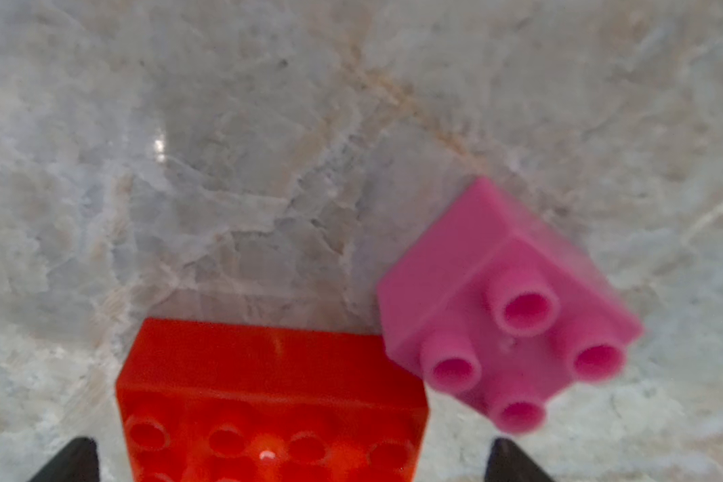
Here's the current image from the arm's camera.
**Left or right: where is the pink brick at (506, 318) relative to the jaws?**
Right.

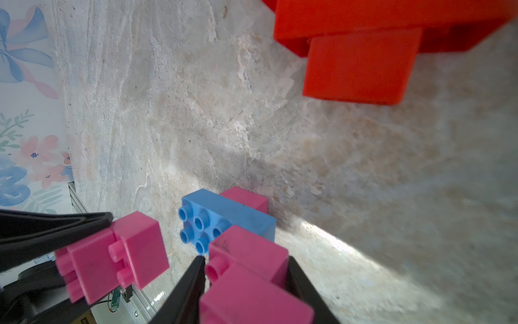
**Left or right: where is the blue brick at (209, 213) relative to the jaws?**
Left.

